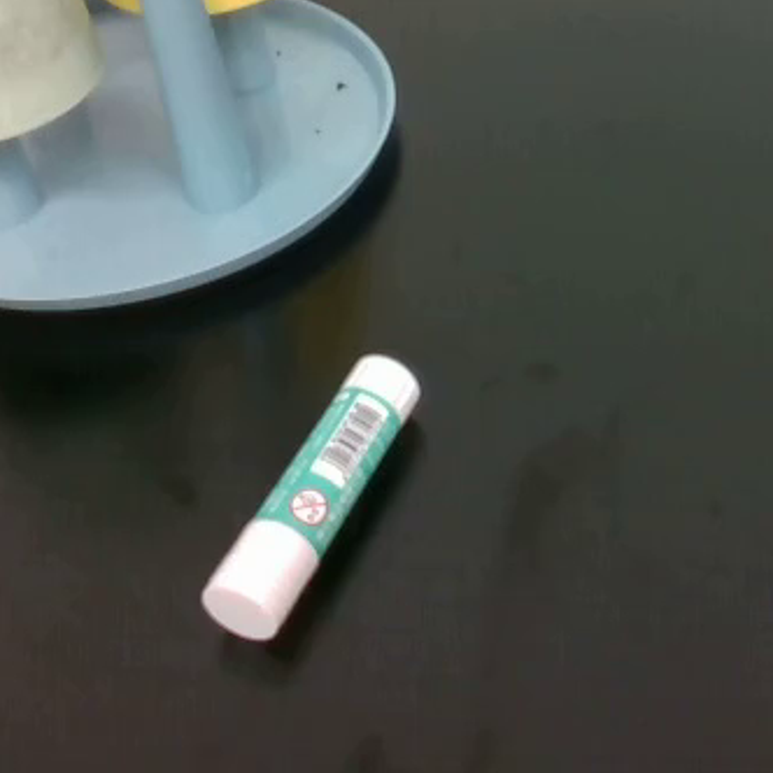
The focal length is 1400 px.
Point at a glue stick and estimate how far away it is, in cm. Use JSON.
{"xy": [252, 592], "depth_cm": 30.6}
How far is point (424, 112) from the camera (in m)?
0.47
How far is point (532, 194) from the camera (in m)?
0.43
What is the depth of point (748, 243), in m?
0.41
